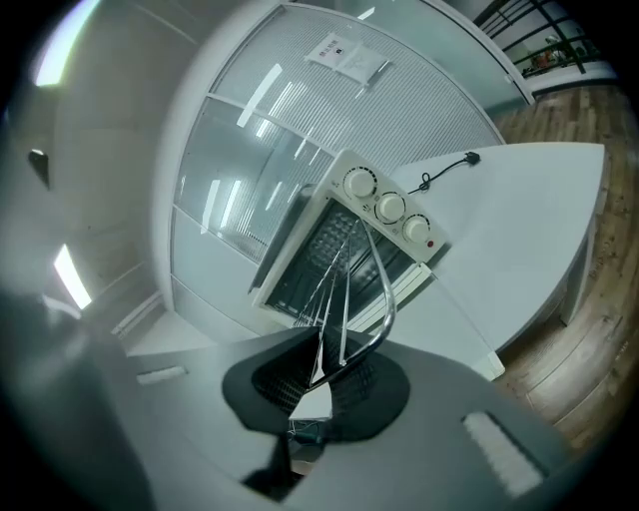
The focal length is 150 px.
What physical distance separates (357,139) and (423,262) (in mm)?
906

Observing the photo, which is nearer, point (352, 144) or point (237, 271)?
point (352, 144)

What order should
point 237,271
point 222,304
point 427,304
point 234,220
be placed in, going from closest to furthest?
point 427,304 < point 234,220 < point 237,271 < point 222,304

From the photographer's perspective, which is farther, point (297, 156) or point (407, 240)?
point (297, 156)

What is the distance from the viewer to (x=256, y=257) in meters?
1.281

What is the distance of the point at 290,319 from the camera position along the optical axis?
38.6cm

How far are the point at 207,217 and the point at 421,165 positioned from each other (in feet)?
5.290

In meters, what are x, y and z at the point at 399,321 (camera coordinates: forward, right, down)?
(0.268, 0.157, 0.137)

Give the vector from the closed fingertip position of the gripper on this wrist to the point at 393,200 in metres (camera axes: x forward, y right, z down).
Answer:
(0.099, 0.115, -0.133)

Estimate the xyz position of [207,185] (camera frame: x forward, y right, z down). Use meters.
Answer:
(1.030, -0.971, -0.583)

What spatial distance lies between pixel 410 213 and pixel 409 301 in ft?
0.573

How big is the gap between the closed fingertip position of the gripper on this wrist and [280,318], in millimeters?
321

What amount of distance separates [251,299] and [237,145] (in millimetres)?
1470

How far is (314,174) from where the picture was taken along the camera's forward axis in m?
0.931

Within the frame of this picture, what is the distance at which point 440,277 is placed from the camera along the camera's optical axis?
234mm

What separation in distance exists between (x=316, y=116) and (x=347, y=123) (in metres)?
0.208

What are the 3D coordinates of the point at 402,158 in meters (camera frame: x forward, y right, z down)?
(0.803, 0.521, -0.615)

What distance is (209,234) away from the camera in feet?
4.028

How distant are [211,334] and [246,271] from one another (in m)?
1.901

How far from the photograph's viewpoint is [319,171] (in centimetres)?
91.7

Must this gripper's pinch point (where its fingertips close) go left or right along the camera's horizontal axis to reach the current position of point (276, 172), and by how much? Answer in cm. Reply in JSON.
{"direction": "left", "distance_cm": 31.1}

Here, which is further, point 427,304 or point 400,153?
point 400,153

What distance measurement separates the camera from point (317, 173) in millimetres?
925

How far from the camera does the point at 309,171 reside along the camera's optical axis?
3.037ft

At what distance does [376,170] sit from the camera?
0.205 m

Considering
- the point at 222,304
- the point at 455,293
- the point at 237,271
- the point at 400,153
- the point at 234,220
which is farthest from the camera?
the point at 222,304

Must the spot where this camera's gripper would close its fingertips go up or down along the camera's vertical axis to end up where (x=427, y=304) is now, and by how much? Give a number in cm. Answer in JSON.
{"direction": "down", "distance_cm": 3.9}
